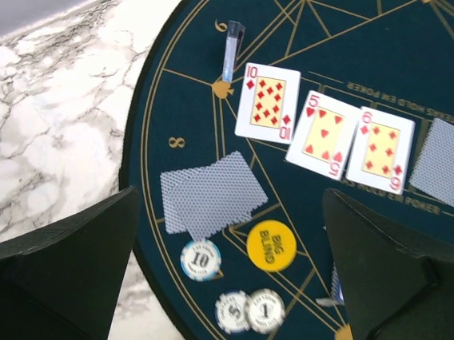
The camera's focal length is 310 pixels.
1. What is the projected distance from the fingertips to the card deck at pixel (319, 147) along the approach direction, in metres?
The card deck at pixel (319, 147): 0.150 m.
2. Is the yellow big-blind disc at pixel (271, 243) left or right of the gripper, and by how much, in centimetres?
Roughly 3.4 cm right.
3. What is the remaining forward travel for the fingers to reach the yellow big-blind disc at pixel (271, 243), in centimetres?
5.7 cm or so.
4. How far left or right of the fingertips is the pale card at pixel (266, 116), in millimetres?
31 mm right, more or less.
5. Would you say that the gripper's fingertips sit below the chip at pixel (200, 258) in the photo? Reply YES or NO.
NO.
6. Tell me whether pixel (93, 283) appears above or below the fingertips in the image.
Pixel (93, 283) appears below the fingertips in the image.
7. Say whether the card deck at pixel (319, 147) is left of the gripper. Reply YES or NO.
NO
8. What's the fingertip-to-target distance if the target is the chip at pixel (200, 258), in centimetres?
19.2 cm from the fingertips.
